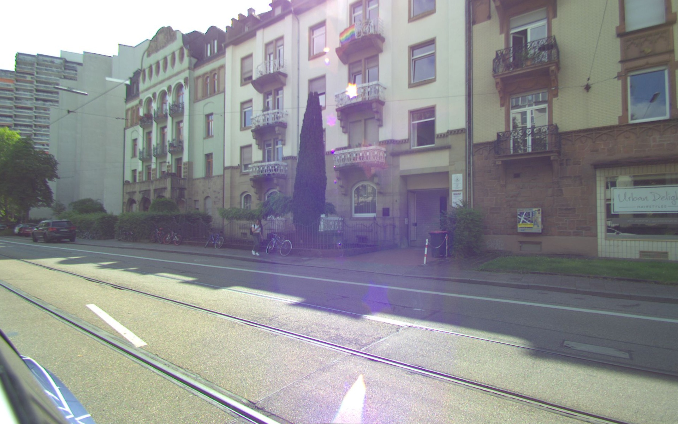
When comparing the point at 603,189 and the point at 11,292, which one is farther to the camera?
the point at 603,189

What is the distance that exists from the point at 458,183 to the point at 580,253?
5.70 metres

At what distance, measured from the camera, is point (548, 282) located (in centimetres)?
897

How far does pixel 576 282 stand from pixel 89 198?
59041mm

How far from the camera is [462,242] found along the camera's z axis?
14.2 meters

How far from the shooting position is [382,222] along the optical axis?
19.5 meters

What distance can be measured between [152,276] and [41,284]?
7.84 feet

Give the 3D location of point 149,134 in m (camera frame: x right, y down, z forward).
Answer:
(-19.71, -7.91, 37.64)

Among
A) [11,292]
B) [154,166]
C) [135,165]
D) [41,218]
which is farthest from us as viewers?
[41,218]

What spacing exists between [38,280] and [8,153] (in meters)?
55.0

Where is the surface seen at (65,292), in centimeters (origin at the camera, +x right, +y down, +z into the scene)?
(-572, 169, 751)

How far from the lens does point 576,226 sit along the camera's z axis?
14.3 meters

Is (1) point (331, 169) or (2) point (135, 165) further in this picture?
(2) point (135, 165)

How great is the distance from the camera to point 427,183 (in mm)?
19007

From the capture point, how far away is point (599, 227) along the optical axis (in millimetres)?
13798

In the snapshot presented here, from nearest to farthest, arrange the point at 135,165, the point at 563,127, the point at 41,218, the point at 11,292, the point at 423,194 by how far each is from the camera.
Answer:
the point at 11,292 → the point at 563,127 → the point at 423,194 → the point at 135,165 → the point at 41,218

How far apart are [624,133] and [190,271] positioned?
16467 millimetres

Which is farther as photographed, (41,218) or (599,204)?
(41,218)

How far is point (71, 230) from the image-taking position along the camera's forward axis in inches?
1070

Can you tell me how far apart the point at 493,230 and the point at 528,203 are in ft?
6.14

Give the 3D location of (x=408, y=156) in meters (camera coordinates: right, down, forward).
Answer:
(3.98, -2.80, 18.77)

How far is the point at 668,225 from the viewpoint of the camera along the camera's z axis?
15.2m

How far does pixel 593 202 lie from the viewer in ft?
46.0
